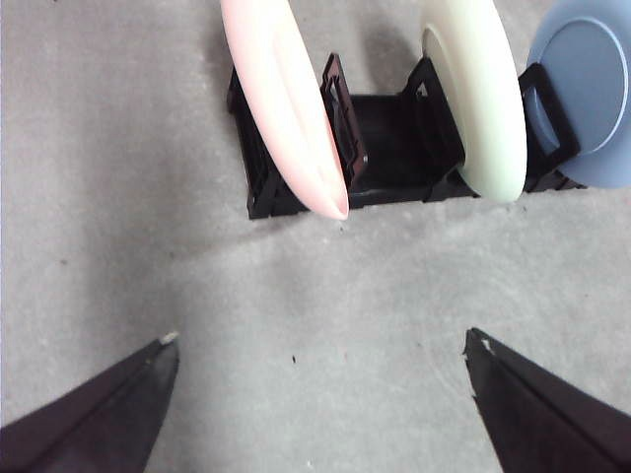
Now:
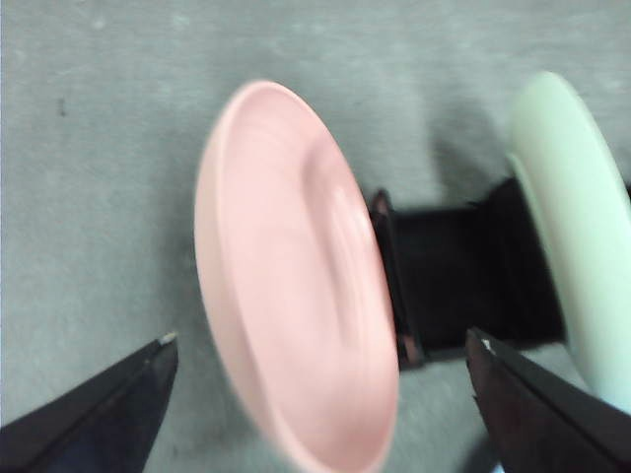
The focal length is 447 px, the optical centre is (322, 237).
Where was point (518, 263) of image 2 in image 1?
[430, 127]
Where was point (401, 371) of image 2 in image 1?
[348, 210]
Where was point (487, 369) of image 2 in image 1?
on the gripper
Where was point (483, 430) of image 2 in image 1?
[410, 251]
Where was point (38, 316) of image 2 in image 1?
[45, 150]
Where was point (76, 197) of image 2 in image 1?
[72, 63]
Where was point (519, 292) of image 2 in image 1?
[432, 149]
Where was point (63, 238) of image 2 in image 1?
[63, 93]
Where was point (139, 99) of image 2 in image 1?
out of view
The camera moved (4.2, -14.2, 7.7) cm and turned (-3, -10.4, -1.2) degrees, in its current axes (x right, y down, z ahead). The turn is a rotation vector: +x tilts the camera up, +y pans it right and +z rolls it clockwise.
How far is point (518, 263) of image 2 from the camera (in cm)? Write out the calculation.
In image 1: (430, 127)
Lens distortion: small
With the camera's turn undone = (430, 127) rotated by (3, 10.4, 1.2) degrees = (526, 97)
Shift in y = 97 - 263 = -166 px
Pixels from centre = 97 - 237 = -140 px
Depth = (focal length * move down - pixels from centre * move ahead) / shift = (447 * (-14.2) - (-140) * 7.7) / (-166) = (-6347.4 - (-1078)) / (-166) = -5269.4 / (-166) = 31.7 cm
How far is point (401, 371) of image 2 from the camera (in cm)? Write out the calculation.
In image 1: (348, 210)
Lens distortion: small
With the camera's turn undone = (348, 210) rotated by (3, 10.4, 1.2) degrees = (432, 187)
Shift in y = 187 - 371 = -184 px
Pixels from centre = 187 - 237 = -50 px
Depth = (focal length * move down - pixels from centre * move ahead) / shift = (447 * (-14.2) - (-50) * 7.7) / (-184) = (-6347.4 - (-385)) / (-184) = -5962.4 / (-184) = 32.4 cm
